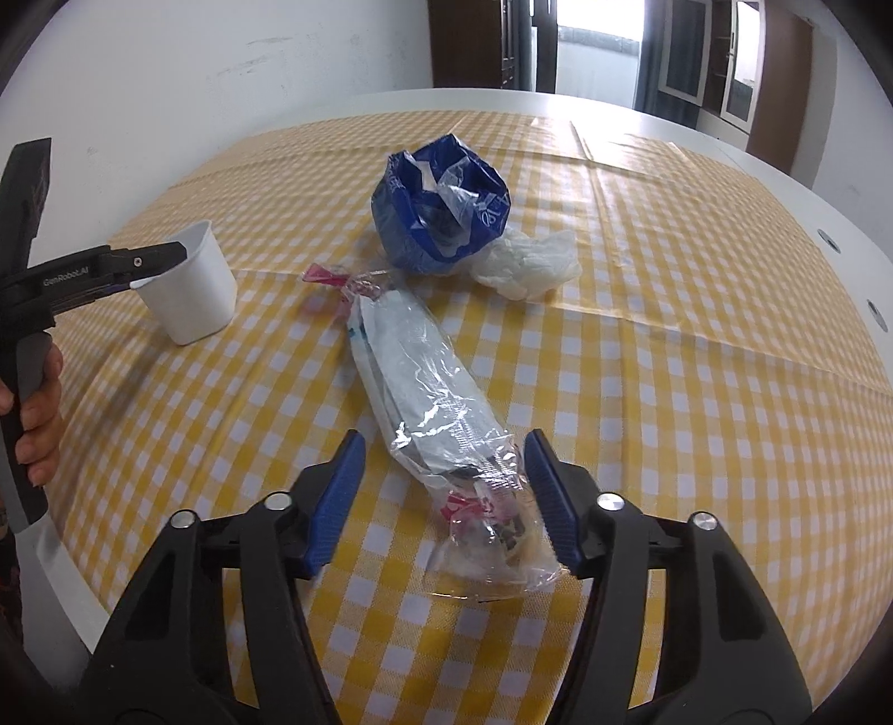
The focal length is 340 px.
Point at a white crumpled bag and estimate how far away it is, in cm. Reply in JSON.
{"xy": [524, 262], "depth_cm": 16.9}
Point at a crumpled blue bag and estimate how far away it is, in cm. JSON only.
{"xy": [440, 207], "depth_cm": 17.0}
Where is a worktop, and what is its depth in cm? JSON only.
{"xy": [697, 279], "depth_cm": 20.0}
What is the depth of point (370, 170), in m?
0.332
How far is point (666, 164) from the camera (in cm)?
35.8
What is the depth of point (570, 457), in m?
0.132
